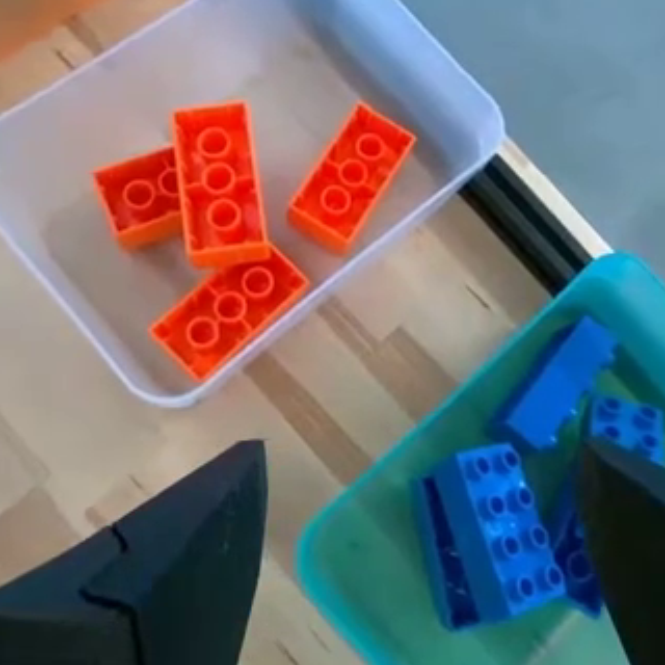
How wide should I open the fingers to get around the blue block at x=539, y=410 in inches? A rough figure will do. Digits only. 1
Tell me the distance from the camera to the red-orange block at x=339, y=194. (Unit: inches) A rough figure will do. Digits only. 12
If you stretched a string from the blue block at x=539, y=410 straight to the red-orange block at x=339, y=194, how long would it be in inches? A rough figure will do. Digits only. 5
